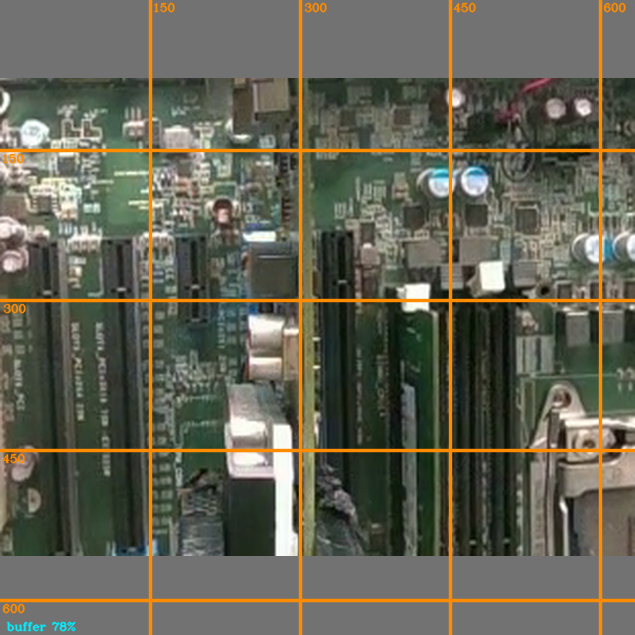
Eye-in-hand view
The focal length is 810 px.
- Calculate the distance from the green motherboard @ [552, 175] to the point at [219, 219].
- 3.9 inches
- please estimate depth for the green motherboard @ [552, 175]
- 9.5 inches
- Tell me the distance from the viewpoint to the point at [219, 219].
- 8.9 inches
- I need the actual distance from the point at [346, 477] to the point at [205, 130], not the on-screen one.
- 4.3 inches
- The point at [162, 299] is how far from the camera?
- 9.0 inches
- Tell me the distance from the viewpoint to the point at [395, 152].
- 9.2 inches
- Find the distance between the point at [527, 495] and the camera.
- 9.9 inches
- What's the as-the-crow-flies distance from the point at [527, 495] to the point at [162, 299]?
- 4.8 inches
